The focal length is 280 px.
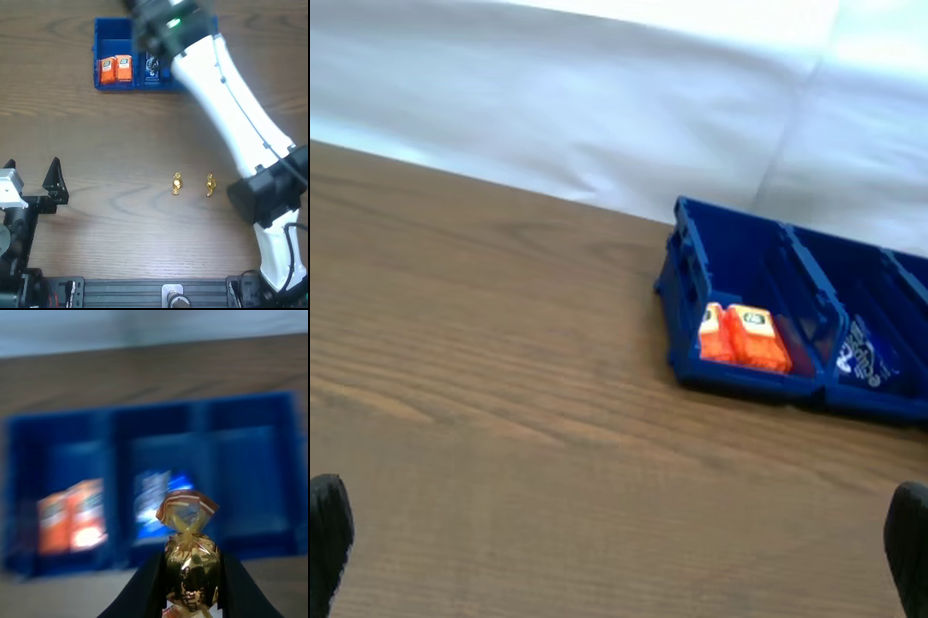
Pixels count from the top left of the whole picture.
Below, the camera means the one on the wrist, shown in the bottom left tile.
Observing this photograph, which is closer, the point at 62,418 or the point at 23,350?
the point at 62,418

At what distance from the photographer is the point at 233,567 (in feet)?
0.255

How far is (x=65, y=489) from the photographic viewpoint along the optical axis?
35.0 cm

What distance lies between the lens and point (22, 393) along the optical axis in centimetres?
41.3

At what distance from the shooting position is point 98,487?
332 millimetres

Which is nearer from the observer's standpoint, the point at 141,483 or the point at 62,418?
the point at 62,418

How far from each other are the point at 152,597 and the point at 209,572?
0.022 meters

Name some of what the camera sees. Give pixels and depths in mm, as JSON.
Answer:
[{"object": "gold-wrapped candy", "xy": [186, 523], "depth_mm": 87}, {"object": "blue packet", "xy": [150, 494], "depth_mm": 343}, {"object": "blue tray", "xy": [301, 472], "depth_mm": 259}]

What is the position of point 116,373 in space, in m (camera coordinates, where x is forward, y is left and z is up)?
(0.401, 0.049, 0.125)

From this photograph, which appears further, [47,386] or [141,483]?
[47,386]

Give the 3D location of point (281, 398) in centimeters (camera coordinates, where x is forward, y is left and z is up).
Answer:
(27.7, -13.3, 6.9)

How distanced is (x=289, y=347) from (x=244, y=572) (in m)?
0.397

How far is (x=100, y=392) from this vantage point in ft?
1.304

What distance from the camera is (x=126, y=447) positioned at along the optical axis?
342mm

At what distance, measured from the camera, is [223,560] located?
85 millimetres

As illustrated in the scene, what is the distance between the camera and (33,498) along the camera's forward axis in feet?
1.057

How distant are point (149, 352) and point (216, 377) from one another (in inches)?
4.00

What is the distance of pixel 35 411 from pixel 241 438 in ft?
0.908
